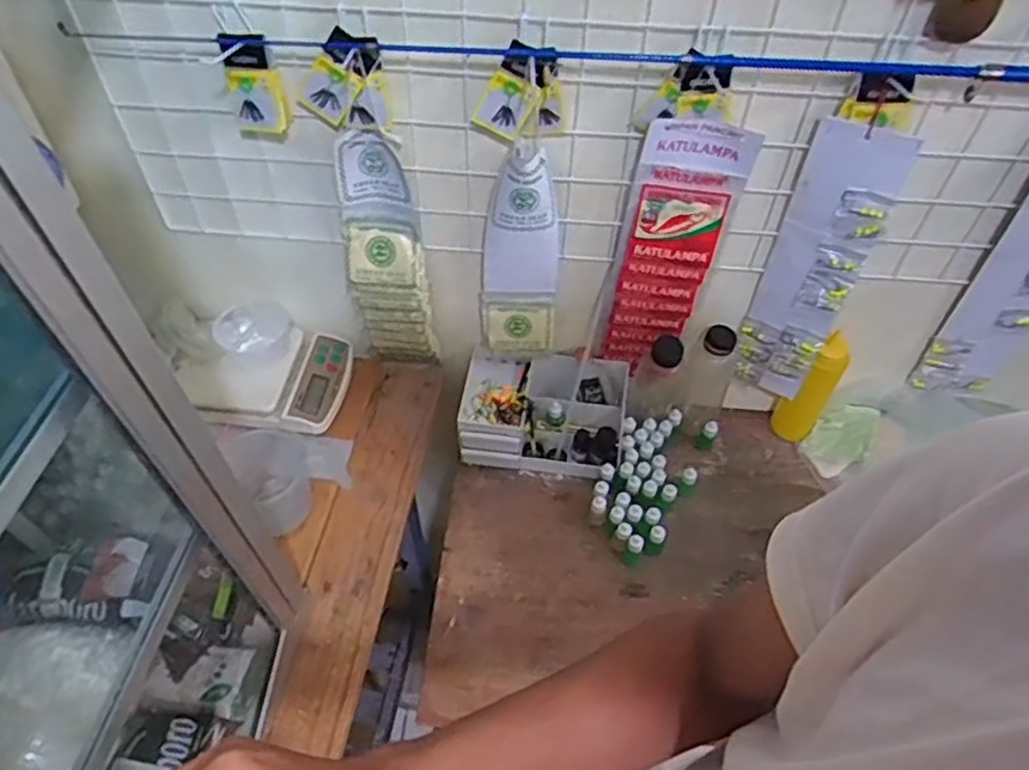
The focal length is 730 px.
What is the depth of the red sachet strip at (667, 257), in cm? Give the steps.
Endpoints: (712, 120), (615, 360)
Actual span: about 31.4 cm
Span in pixels = sqrt((712 - 615)^2 + (360 - 120)^2) = 259 px
Depth = focal length * actual span / span in pixels = 730 * 31.4 / 259 = 88.5 cm
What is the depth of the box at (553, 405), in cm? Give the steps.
Endpoints: (459, 403), (622, 422)
Actual span: about 23.7 cm
Span in pixels = sqrt((622 - 459)^2 + (422 - 403)^2) = 164 px
Depth = focal length * actual span / span in pixels = 730 * 23.7 / 164 = 105.5 cm
